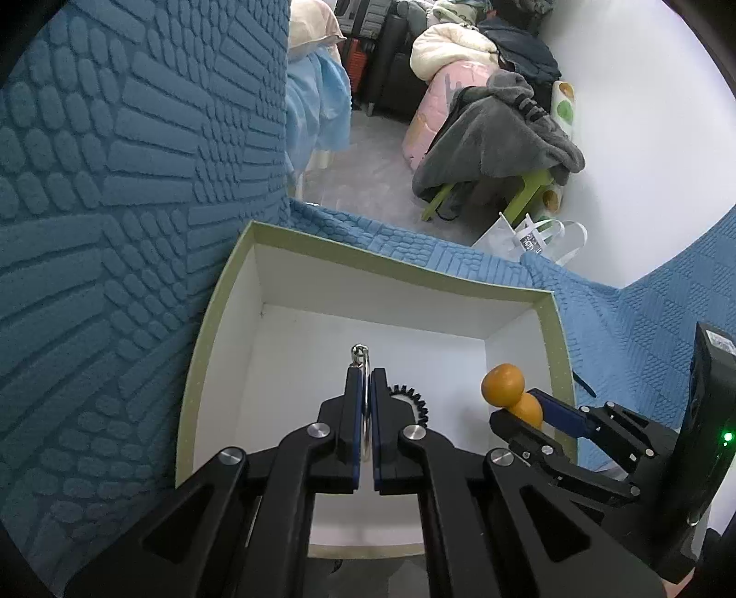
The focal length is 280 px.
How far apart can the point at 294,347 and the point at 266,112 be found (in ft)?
0.641

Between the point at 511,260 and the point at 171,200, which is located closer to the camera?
the point at 171,200

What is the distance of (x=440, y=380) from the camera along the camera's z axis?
25.9 cm

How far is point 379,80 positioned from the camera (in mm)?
1095

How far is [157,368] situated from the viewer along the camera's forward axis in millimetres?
100

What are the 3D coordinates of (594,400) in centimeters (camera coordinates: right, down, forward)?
(35.1, 14.8, 30.7)

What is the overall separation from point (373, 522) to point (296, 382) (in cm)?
13.9

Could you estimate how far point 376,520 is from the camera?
0.185m

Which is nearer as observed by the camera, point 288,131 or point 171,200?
point 171,200

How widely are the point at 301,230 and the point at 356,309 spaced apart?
4.95 inches

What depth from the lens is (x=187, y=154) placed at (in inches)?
3.86

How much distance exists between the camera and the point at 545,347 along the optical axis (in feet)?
0.653

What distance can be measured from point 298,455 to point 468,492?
0.147 feet

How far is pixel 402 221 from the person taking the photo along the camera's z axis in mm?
959

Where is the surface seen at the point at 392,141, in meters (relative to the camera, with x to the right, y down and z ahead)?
(0.137, -0.792, 1.217)

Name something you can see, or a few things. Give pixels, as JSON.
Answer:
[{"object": "thin silver hoop", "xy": [360, 352]}]

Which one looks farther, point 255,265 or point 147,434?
point 255,265

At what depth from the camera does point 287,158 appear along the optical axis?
0.982 feet
